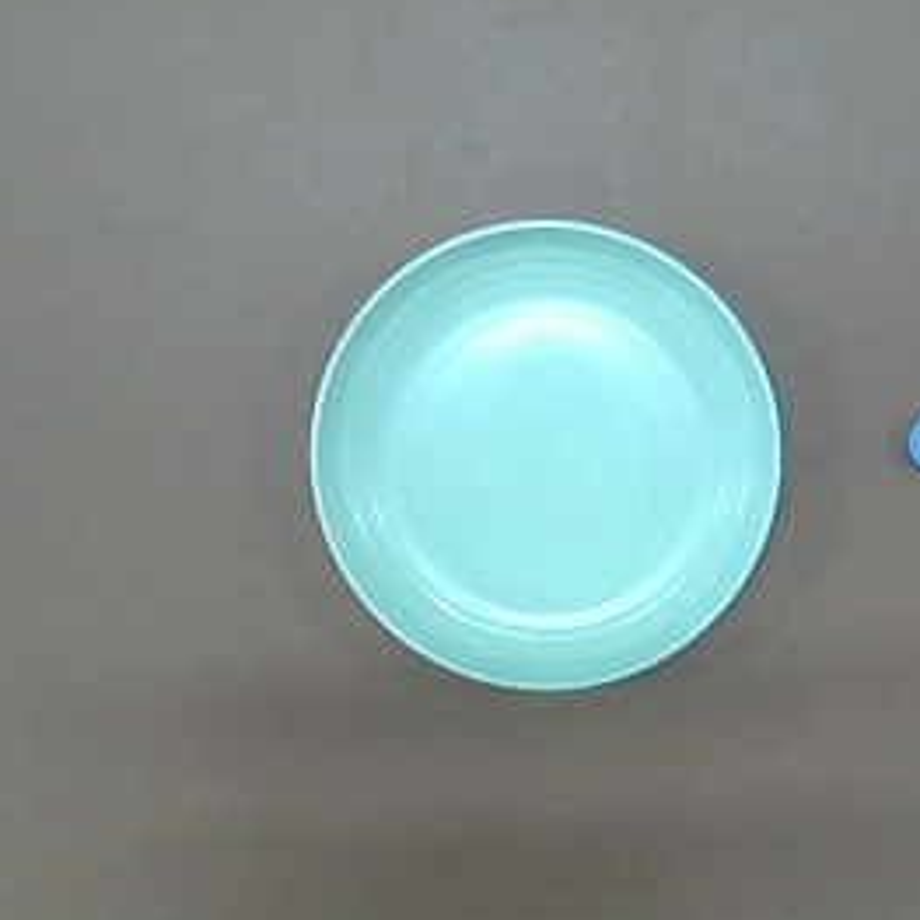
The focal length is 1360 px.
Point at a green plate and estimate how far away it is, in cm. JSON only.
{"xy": [540, 418], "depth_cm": 58.2}
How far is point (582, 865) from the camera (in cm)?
61.9
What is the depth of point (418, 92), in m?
0.568
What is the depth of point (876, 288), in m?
0.581
